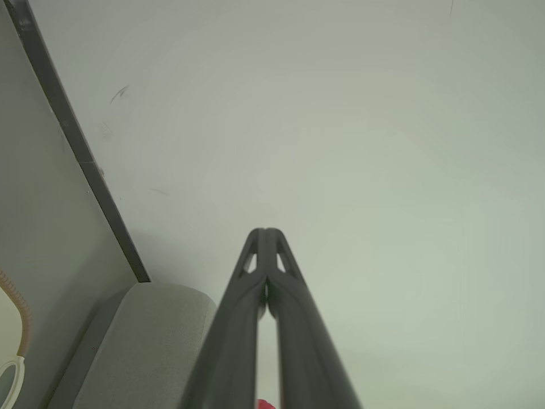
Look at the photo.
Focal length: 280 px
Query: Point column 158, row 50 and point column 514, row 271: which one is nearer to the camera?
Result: point column 158, row 50
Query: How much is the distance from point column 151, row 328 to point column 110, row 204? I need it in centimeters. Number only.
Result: 37.8
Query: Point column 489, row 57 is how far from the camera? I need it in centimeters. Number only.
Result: 55.2
